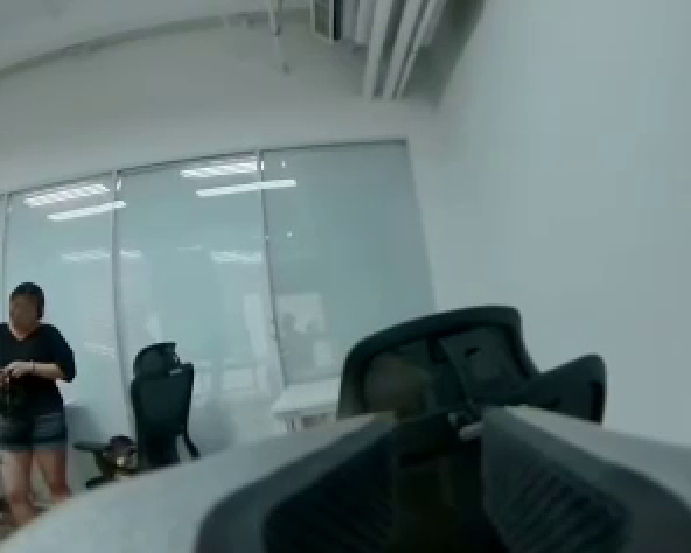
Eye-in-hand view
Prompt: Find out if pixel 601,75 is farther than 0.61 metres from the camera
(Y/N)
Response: Y

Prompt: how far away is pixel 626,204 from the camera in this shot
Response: 0.9 metres

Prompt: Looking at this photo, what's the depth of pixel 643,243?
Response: 0.9 metres

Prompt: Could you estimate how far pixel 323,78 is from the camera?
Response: 2.6 metres

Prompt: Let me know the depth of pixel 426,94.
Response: 2.6 metres

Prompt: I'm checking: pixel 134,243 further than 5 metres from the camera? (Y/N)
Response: N

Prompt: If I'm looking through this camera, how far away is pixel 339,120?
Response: 2.5 metres

